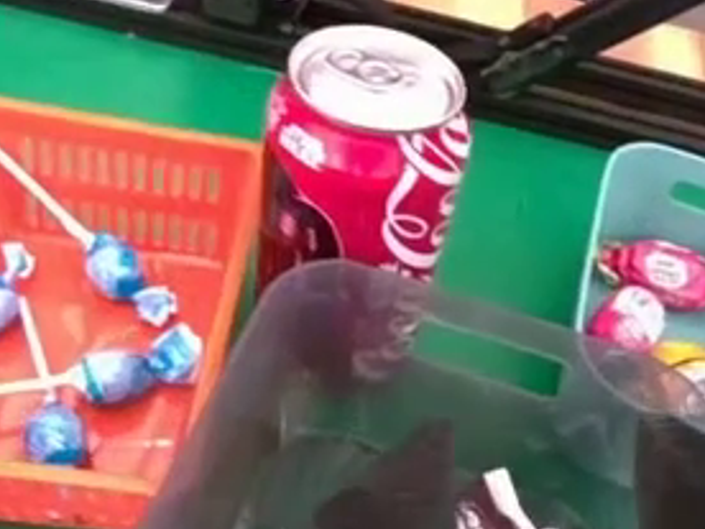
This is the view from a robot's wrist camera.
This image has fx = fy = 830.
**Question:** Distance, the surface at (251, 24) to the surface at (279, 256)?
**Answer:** 22.1 cm

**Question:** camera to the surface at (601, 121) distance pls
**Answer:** 45.7 cm

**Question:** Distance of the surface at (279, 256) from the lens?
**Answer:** 27.6 cm

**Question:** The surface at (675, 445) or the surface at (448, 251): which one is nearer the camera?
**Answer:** The surface at (675, 445)

